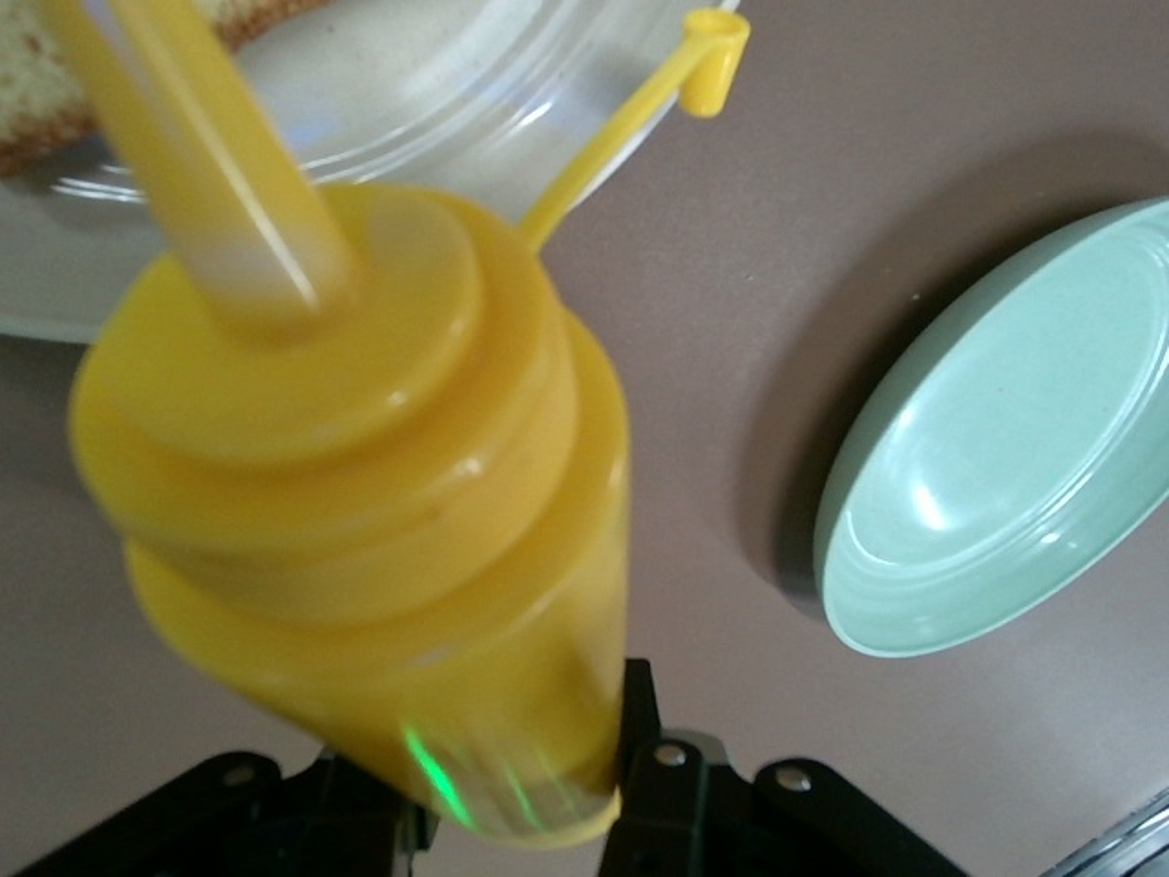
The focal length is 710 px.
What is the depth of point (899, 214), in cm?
19.8
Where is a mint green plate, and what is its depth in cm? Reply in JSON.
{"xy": [1005, 455], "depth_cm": 28.5}
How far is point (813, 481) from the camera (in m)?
0.252
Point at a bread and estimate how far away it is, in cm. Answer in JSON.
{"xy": [46, 114], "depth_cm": 10.1}
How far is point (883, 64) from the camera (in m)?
0.170
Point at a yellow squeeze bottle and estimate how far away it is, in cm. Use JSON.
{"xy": [351, 433], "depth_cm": 5.8}
